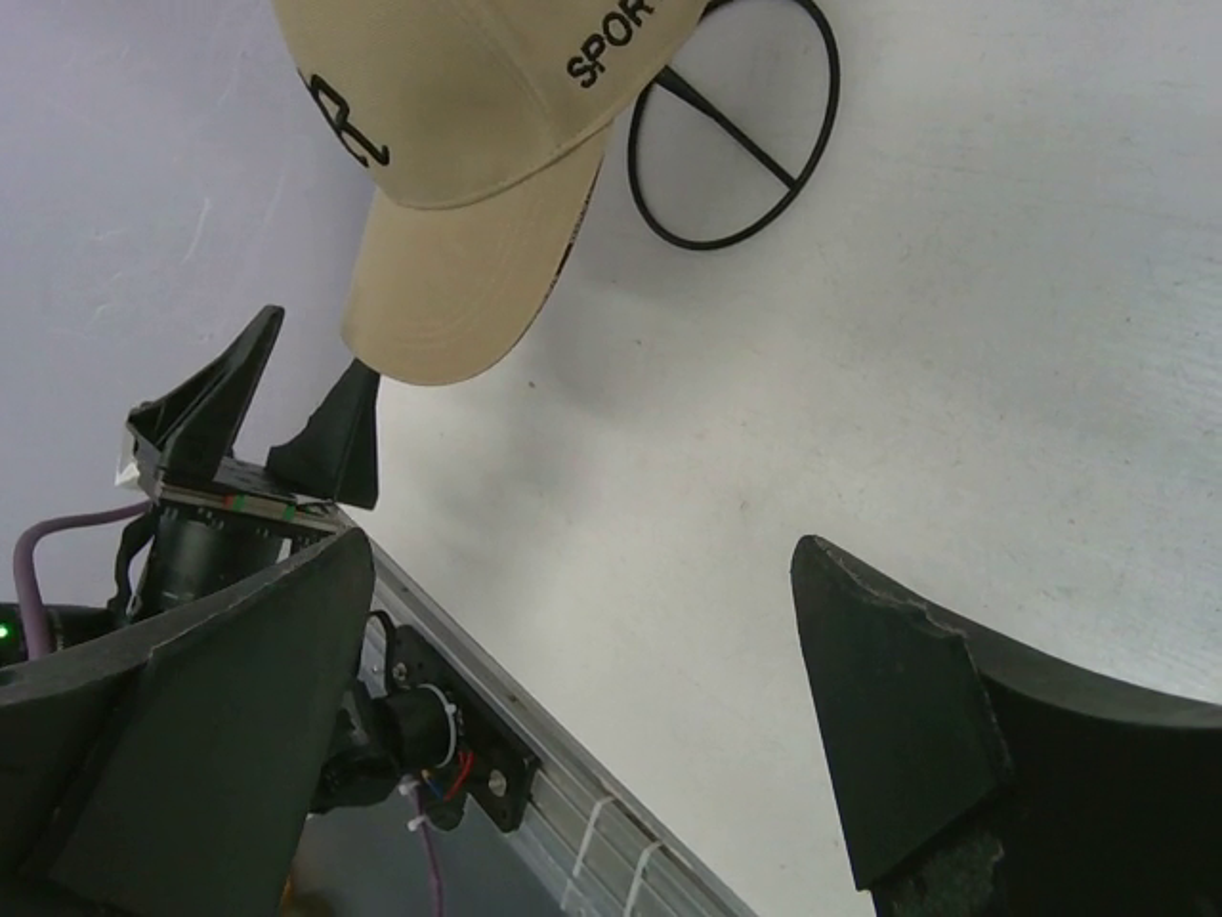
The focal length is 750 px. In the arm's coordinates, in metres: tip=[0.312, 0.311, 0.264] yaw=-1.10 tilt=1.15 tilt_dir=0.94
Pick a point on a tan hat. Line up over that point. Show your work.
Tan hat: pixel (503, 134)
Going straight down, the gripper lands at: (1002, 537)
Offset right in the picture: about -0.100 m
Offset up in the picture: about 0.144 m
Picture right, in the arm's axes = (cos(yaw), sin(yaw)) = (cos(-1.10), sin(-1.10)) = (0.454, -0.891)
Picture up, in the arm's axes = (-sin(yaw), cos(yaw)) = (0.891, 0.454)
Move = offset right * picture right + offset up * picture up = -0.100 * (0.454, -0.891) + 0.144 * (0.891, 0.454) = (0.083, 0.154) m
New position = tip + move = (0.312, 0.311) + (0.083, 0.154) = (0.395, 0.465) m
Length of the move = sqrt(0.083^2 + 0.154^2) = 0.175 m
Lined up before moving (within 0.02 m)? 0.175 >= 0.02, so no
